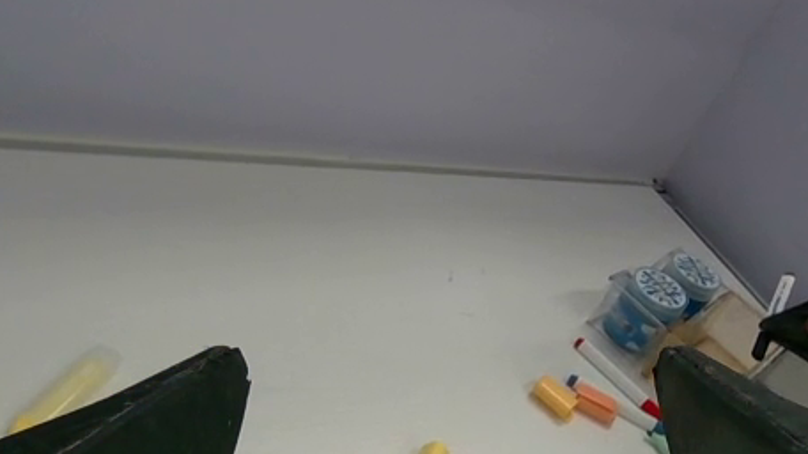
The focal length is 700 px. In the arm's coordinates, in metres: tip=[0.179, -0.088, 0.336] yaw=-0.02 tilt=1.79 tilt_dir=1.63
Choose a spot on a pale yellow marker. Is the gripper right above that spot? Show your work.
Pale yellow marker: at (91, 371)
Where the gripper would land: below the picture
Error right in the picture ~ -0.165 m
Error up in the picture ~ 0.233 m
Picture right, in the arm's axes = (cos(yaw), sin(yaw)) = (cos(-0.02), sin(-0.02)) = (1.000, -0.020)
Picture up, in the arm's axes = (-sin(yaw), cos(yaw)) = (0.020, 1.000)
Move = error right * picture right + error up * picture up = -0.165 * (1.000, -0.020) + 0.233 * (0.020, 1.000) = (-0.160, 0.236) m
Target = tip + move = (0.179, -0.088) + (-0.160, 0.236) = (0.019, 0.148) m
Distance to move = sqrt((-0.160)**2 + 0.236**2) = 0.285 m
Lined up (within 0.02 m)? 0.285 >= 0.02, so no
